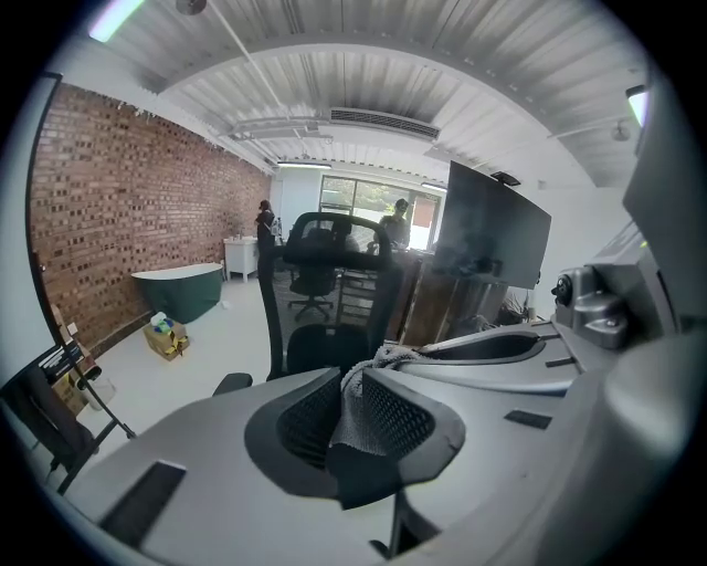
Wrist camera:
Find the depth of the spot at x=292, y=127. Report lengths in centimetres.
180.9 cm
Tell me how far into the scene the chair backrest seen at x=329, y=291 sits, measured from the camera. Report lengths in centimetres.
55.5 cm
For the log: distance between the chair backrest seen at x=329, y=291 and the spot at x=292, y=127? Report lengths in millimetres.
2647 mm
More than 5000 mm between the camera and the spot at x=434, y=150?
no
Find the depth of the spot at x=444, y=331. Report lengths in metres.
1.401 m
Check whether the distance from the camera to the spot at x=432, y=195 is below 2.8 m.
no
